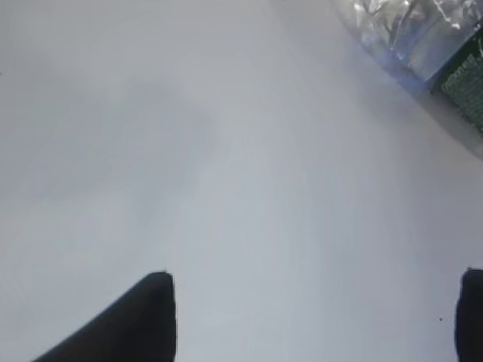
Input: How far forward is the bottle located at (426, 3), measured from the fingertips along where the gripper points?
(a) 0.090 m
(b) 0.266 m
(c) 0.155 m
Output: (c)
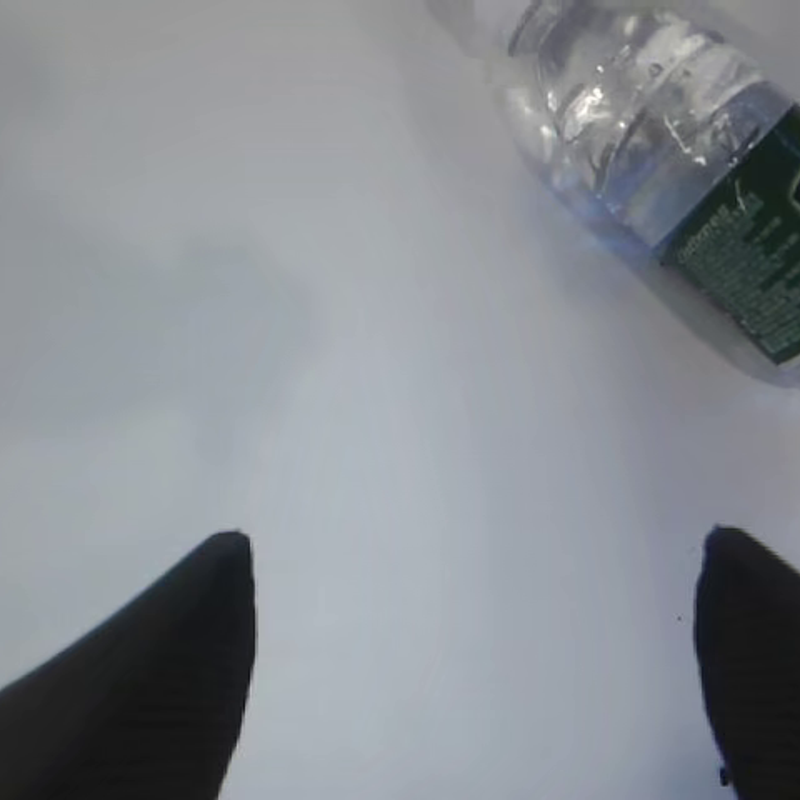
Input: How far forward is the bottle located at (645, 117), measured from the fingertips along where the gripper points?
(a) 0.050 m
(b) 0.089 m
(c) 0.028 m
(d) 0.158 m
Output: (d)
